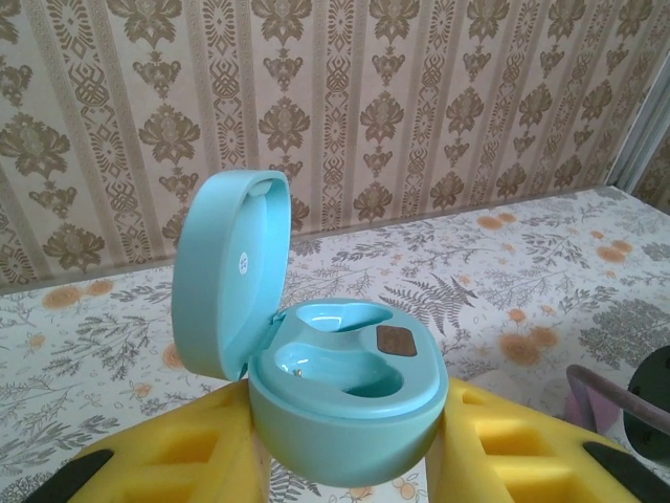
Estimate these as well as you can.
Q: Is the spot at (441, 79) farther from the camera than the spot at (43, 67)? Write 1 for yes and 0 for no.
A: 1
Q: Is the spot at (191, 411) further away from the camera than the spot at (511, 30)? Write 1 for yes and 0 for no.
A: 0
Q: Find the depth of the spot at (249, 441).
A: 7.0 cm
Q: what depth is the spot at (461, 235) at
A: 63.6 cm
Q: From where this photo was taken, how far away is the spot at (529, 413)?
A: 7.4 cm
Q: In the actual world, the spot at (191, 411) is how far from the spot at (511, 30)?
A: 66.4 cm
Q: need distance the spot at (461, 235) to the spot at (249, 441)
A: 60.5 cm
